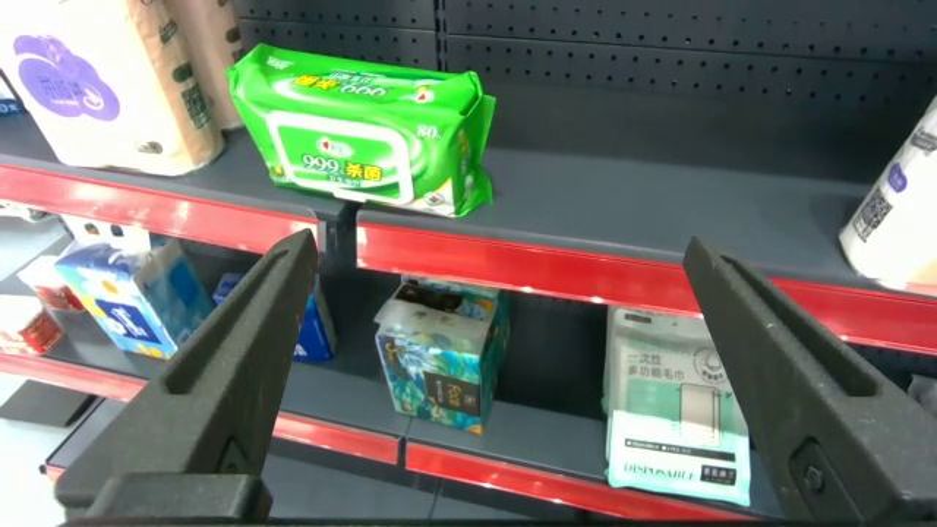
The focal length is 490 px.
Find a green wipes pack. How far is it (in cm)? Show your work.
Pixel: (359, 125)
Endpoints: (240, 115), (485, 147)
Apparent size = sqrt((485 - 240)^2 + (147 - 115)^2) = 247 px
True size ≈ 19.2 cm
Depth = focal length * true size / apparent size = 490 * 19.2 / 247 = 38.1 cm
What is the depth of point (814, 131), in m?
0.503
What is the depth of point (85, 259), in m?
0.731
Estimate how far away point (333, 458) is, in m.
0.859
